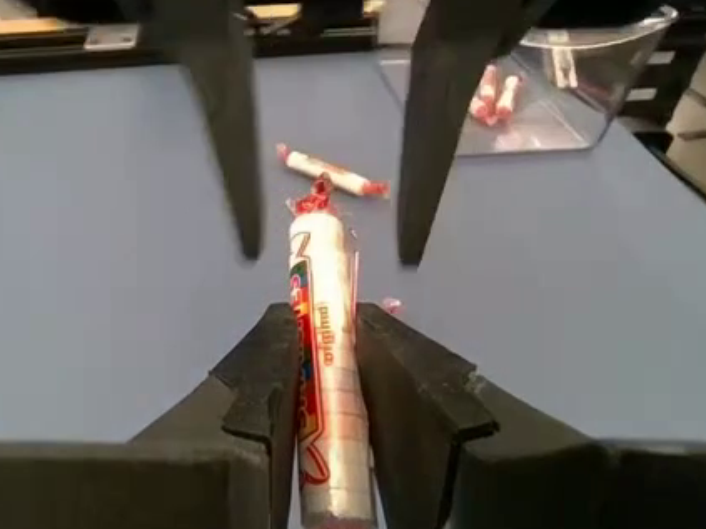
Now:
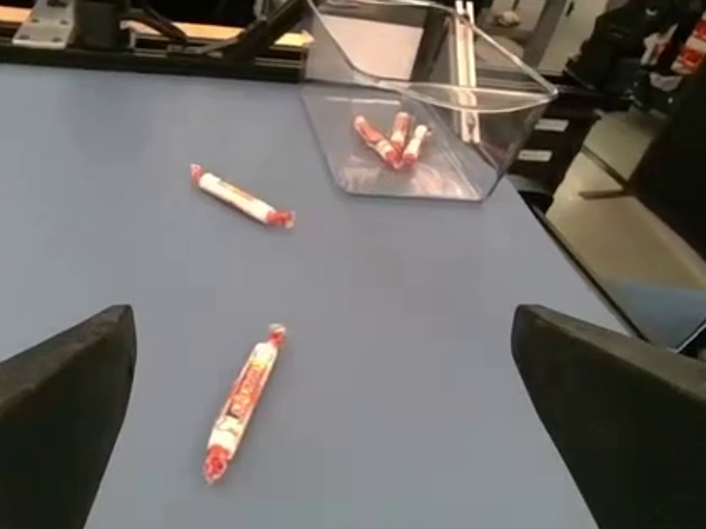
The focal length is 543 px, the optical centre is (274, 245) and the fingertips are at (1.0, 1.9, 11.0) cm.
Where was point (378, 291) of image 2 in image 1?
[492, 254]
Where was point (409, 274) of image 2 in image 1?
[523, 233]
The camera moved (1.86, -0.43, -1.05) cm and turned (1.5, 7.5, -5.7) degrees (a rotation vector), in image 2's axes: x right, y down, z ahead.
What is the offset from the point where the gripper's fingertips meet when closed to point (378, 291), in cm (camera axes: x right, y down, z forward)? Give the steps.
Match in image 1: (492, 254)
Lens distortion: small
Without the rotation = (492, 254) rotated by (-1.5, -7.5, 5.7) degrees = (411, 285)
Parallax in x = 411 − 378 = 33 px
Pixels from centre = 411 − 274 = 137 px
Depth = (focal length × move right − pixels from centre × move ahead) ÷ parallax = (543 × 1.86 − 137 × (-1.05)) ÷ 33 = (1009.98 − (-143.85)) ÷ 33 = 1153.83 ÷ 33 = 35.0 cm
Right of the camera = (x − centre x) × depth ÷ focal length = (378 − 274) × 35.0 ÷ 543 = 6.7 cm
Down from the camera = (y − centre y) × depth ÷ focal length = (291 − 245) × 35.0 ÷ 543 = 3.0 cm
From the fingertips = (right, down, depth) − fingertips = (6.7, 3.0, 35.0) − (1.0, 1.9, 11.0) = (5.7, 1.1, 24.0) cm
Between the fingers? no
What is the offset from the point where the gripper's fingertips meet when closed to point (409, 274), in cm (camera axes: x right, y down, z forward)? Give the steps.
Match in image 1: (523, 233)
Lens distortion: small
Without the rotation = (523, 233) rotated by (-1.5, -7.5, 5.7) degrees = (441, 268)
Parallax in x = 441 − 409 = 32 px
Pixels from centre = 441 − 274 = 167 px
Depth = (focal length × move right − pixels from centre × move ahead) ÷ parallax = (543 × 1.86 − 167 × (-1.05)) ÷ 32 = (1009.98 − (-175.35)) ÷ 32 = 1185.33 ÷ 32 = 37.0 cm
Right of the camera = (x − centre x) × depth ÷ focal length = (409 − 274) × 37.0 ÷ 543 = 9.2 cm
Down from the camera = (y − centre y) × depth ÷ focal length = (274 − 245) × 37.0 ÷ 543 = 2.0 cm
From the fingertips = (right, down, depth) − fingertips = (9.2, 2.0, 37.0) − (1.0, 1.9, 11.0) = (8.2, 0.1, 26.0) cm
Between the fingers? no
